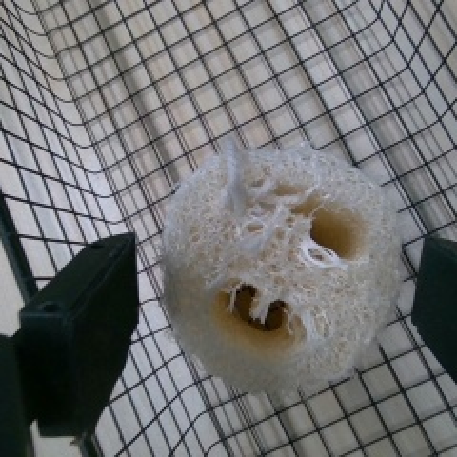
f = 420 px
What's the minimum gripper opening that fits around the loofah? -> 54 millimeters.
What's the camera depth reading for the loofah? -> 98 millimeters.
